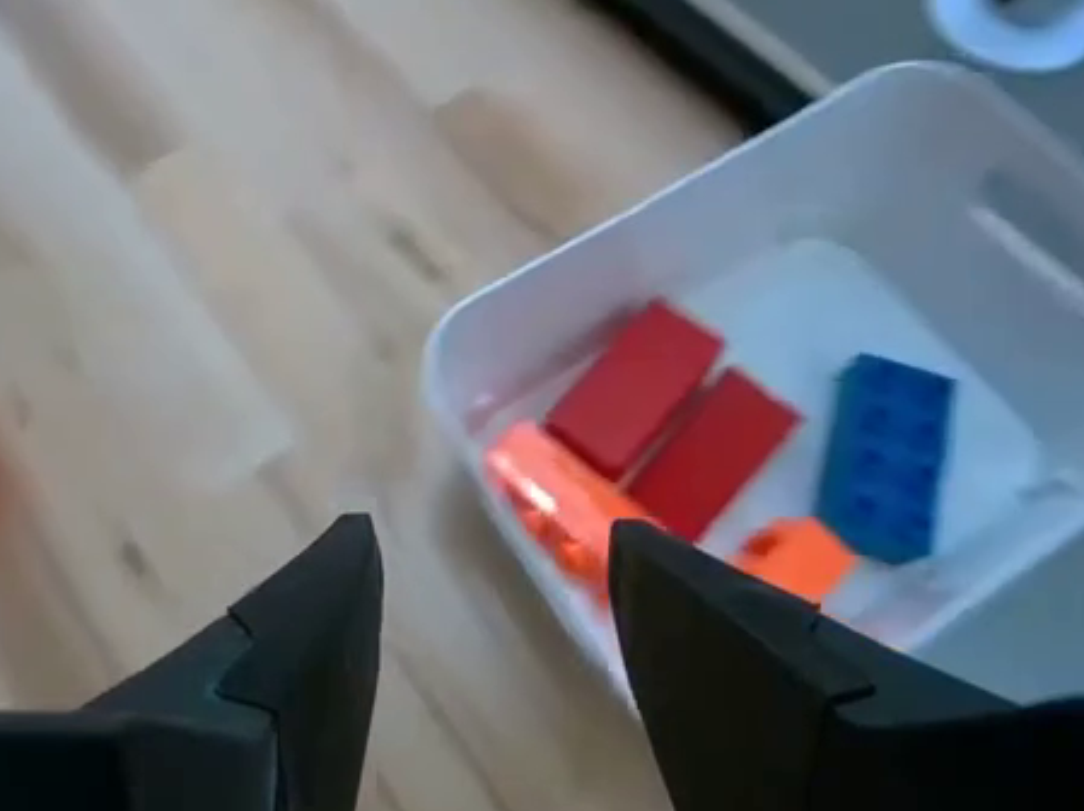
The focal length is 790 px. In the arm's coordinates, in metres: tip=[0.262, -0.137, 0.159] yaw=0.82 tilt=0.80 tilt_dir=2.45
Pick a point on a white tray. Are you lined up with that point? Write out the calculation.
White tray: at (706, 230)
Going straight down, the gripper lands at: (494, 688)
Error right in the picture ~ 0.074 m
Error up in the picture ~ 0.138 m
Picture right, in the arm's axes = (cos(yaw), sin(yaw)) = (cos(0.82), sin(0.82)) = (0.682, 0.731)
Picture up, in the arm's axes = (-sin(yaw), cos(yaw)) = (-0.731, 0.682)
Move = error right * picture right + error up * picture up = 0.074 * (0.682, 0.731) + 0.138 * (-0.731, 0.682) = (-0.050, 0.148) m
Target = tip + move = (0.262, -0.137) + (-0.050, 0.148) = (0.212, 0.011) m
Distance to move = sqrt((-0.050)**2 + 0.148**2) = 0.156 m
Lined up (within 0.02 m)? 0.156 >= 0.02, so no
